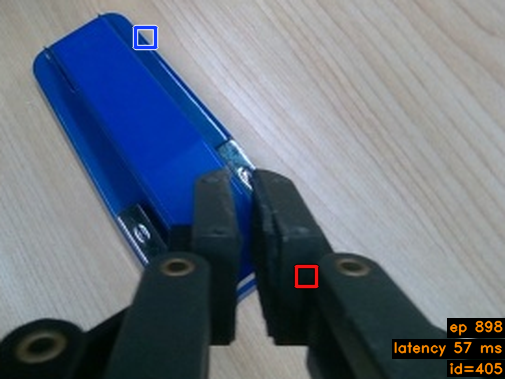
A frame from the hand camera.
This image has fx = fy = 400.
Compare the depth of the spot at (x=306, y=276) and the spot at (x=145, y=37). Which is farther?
The spot at (x=145, y=37)
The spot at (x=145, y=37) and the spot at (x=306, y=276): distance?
148 mm
